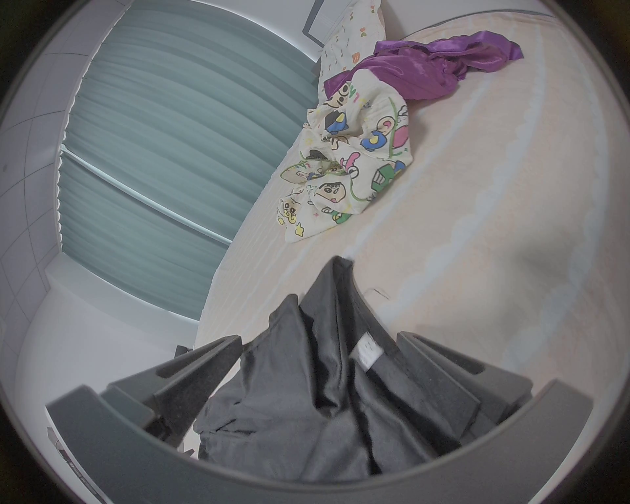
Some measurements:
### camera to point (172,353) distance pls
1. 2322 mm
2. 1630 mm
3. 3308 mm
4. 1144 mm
2

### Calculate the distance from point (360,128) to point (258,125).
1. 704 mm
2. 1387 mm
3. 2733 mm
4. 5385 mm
2

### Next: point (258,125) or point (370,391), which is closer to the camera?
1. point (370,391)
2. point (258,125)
1

